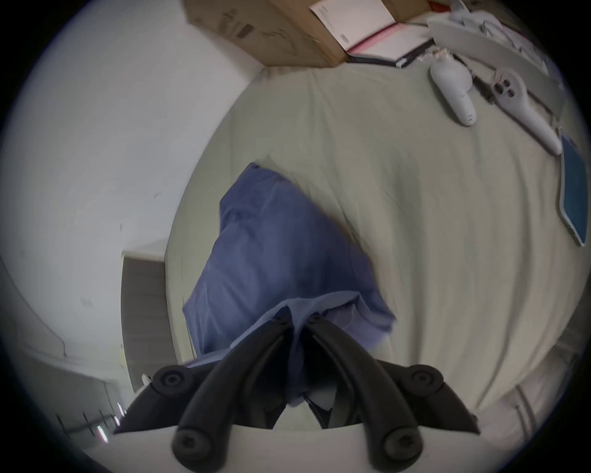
Any cloth in view? Reply YES or NO.

YES

How much distance separates the camera from the surface at (340, 173)?

0.222 meters

How far does the surface at (175, 230) sit from the surface at (270, 240)?

0.971 meters

